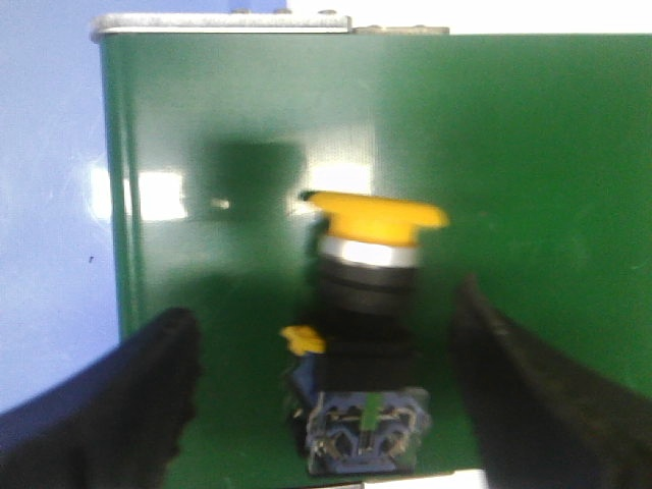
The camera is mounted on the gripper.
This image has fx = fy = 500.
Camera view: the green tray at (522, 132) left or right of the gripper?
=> right
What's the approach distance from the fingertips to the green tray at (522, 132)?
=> 5.5 centimeters
